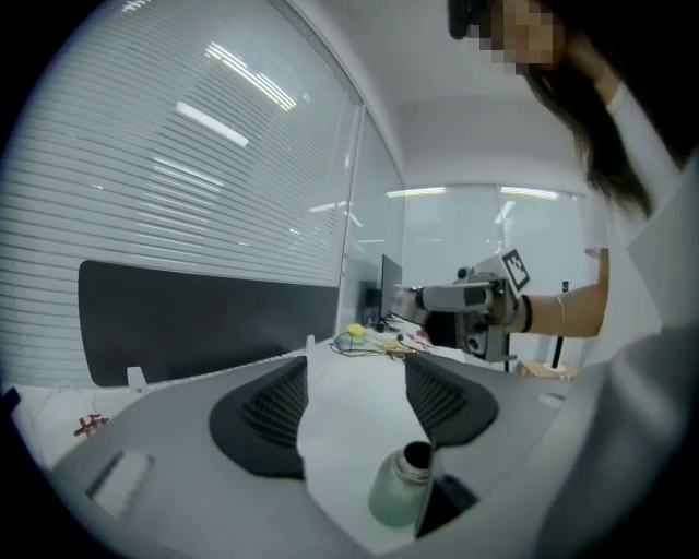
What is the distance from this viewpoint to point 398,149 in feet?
4.763

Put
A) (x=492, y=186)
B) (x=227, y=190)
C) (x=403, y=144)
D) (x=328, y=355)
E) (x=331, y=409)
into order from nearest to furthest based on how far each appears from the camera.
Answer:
1. (x=331, y=409)
2. (x=227, y=190)
3. (x=328, y=355)
4. (x=492, y=186)
5. (x=403, y=144)

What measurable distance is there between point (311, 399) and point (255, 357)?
0.200 m

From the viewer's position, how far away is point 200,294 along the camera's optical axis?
27.3 centimetres

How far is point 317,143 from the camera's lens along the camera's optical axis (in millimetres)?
568

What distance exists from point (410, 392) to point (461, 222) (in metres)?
1.961

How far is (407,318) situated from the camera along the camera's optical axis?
17.4 centimetres

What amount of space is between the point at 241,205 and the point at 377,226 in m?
0.936

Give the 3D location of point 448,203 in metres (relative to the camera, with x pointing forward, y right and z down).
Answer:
(1.595, 1.091, -0.828)

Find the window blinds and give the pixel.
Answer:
(165, 198)

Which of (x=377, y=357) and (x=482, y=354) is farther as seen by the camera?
(x=377, y=357)

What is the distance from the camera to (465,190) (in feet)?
4.890

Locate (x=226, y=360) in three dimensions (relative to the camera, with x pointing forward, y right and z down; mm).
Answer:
(320, -304, 205)

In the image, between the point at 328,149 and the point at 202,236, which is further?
the point at 328,149

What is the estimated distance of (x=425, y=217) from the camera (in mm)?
1727

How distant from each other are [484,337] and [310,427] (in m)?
0.318

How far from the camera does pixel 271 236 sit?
462 mm

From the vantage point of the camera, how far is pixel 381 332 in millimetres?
831

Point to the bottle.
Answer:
[398, 491]
